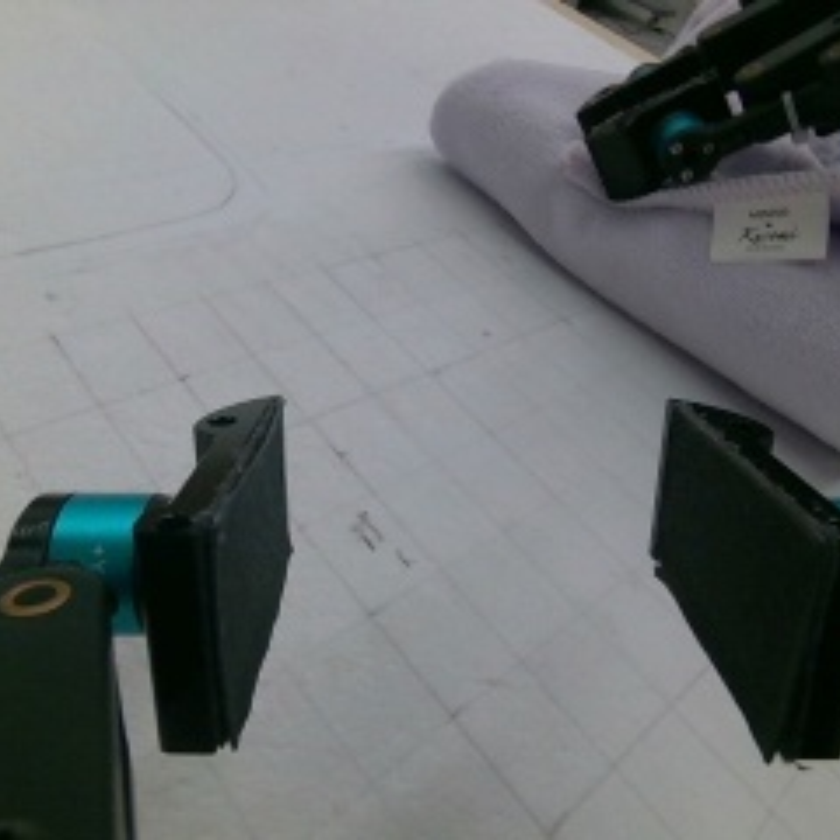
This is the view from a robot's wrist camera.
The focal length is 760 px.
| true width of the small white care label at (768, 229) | 1.7 centimetres |
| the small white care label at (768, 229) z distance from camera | 20.9 centimetres |
